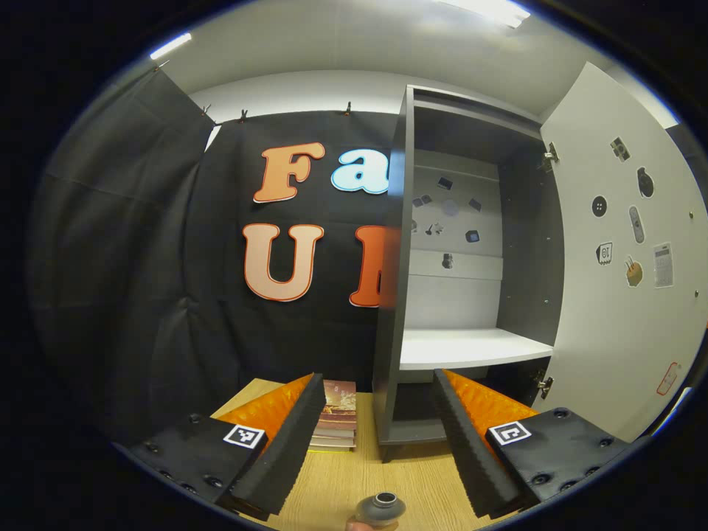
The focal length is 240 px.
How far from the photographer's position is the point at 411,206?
0.34 metres

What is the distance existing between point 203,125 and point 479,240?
1379 millimetres

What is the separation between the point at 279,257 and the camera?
0.81m

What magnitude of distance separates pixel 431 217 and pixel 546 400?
0.62 meters

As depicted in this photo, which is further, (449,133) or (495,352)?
(449,133)

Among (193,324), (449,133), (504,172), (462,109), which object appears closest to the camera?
(462,109)

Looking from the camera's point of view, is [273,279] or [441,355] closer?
[441,355]

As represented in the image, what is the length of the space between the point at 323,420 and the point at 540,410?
478 mm

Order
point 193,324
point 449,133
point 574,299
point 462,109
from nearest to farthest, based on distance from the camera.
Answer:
point 574,299 → point 462,109 → point 449,133 → point 193,324

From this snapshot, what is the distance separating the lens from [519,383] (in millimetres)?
398

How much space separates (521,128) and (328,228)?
0.69 metres

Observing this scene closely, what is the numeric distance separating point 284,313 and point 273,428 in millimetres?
748

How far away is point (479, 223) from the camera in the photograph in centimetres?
62.9

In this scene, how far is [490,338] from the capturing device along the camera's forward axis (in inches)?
18.47

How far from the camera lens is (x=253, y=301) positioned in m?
0.81

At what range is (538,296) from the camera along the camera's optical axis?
16.87 inches

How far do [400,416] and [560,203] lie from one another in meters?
0.65

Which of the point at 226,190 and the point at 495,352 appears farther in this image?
the point at 226,190

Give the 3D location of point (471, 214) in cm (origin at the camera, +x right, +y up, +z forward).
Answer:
(35.1, 17.8, 63.3)

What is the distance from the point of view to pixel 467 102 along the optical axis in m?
0.38

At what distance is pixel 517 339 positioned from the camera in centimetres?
44.1

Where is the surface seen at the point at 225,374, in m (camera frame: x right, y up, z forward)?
(-0.541, -0.499, 0.771)

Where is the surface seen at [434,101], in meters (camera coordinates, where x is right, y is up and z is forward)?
(0.171, 0.424, 0.388)
